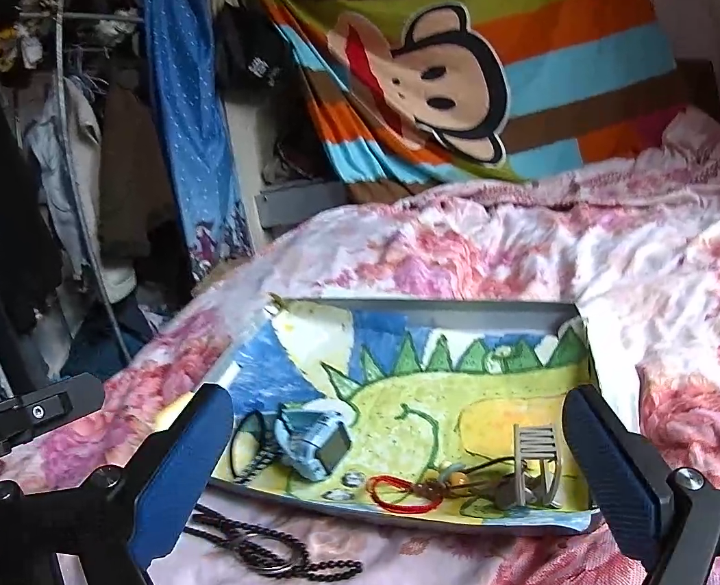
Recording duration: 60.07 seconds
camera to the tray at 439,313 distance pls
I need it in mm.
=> 448 mm
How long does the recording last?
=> The recording lasts 60.07 seconds.
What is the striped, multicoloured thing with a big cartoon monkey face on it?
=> It is a piece of fabric hanging up like a blanket or banner.
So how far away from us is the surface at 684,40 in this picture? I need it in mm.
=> 1105 mm
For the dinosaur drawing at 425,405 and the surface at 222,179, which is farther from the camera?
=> the surface at 222,179
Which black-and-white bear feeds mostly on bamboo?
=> The giant panda
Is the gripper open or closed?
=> Open
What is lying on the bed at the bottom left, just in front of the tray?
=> A string of black beads
